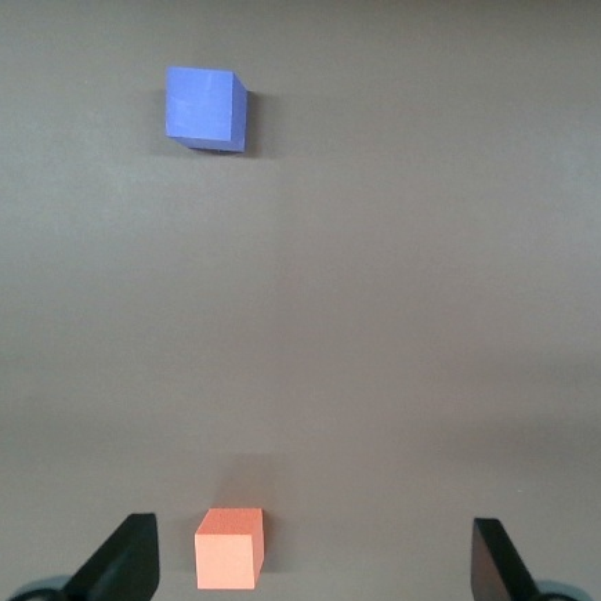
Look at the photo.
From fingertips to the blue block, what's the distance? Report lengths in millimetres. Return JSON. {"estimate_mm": 433}
